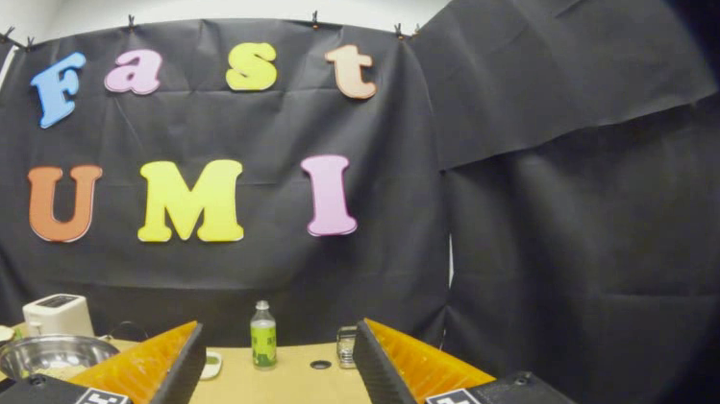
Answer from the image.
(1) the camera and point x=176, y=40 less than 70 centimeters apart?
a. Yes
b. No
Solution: b.
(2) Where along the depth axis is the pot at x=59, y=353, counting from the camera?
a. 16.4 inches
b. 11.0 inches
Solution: b.
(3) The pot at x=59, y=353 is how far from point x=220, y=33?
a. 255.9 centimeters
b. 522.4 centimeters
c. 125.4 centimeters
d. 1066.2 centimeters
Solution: c.
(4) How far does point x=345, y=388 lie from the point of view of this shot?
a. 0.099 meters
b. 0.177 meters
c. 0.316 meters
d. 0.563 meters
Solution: d.
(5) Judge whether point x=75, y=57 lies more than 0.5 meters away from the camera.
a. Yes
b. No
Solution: a.
